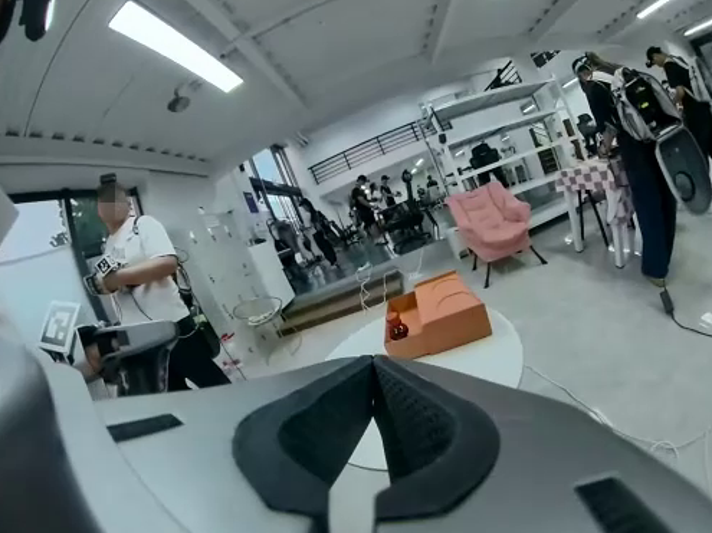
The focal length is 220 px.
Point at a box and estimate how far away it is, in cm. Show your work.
Pixel: (443, 312)
Edge pixels: (385, 334), (478, 300)
Size in pixels = sqrt((478 - 385)^2 + (334 - 300)^2) = 99 px
Actual size: about 22.3 cm
Distance = focal length * actual size / size in pixels = 220 * 22.3 / 99 = 49.6 cm
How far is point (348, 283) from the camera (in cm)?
324.4
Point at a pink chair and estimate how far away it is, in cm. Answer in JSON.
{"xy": [494, 219], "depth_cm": 207.5}
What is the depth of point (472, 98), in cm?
219.6
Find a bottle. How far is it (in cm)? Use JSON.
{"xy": [397, 329], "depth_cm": 47.4}
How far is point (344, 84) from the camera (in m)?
2.729
